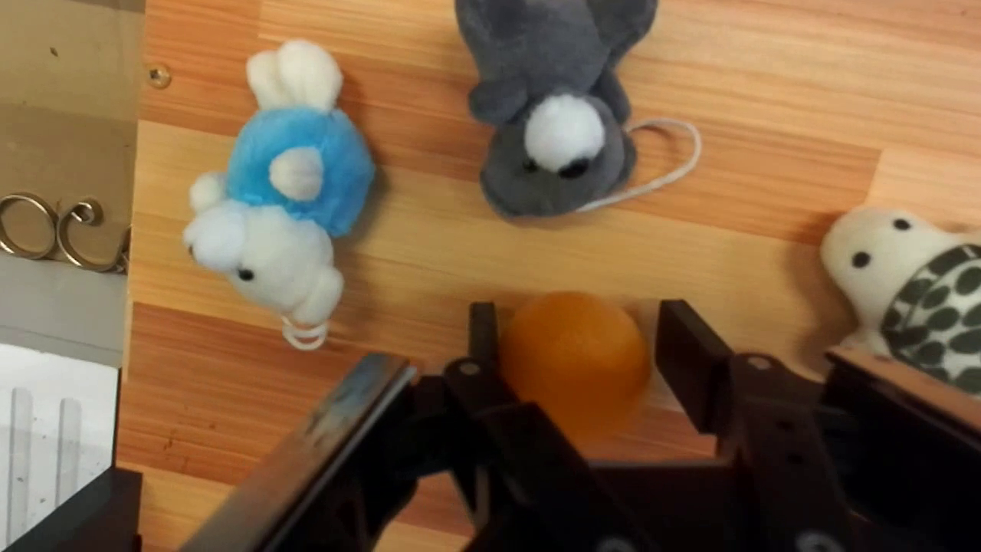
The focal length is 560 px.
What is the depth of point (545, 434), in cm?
9.4
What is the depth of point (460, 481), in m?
0.12
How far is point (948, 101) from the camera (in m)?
0.17
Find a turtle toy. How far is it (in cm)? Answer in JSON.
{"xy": [920, 291], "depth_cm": 14.7}
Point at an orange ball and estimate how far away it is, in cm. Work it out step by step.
Pixel: (575, 357)
Endpoints: (517, 308), (639, 406)
Size in the image = sqrt((639 - 517)**2 + (406 - 308)**2) = 156 px
Actual size ~ 4.3 cm
Distance from the camera = focal length * actual size / size in the image = 560 * 4.3 / 156 = 15.4 cm
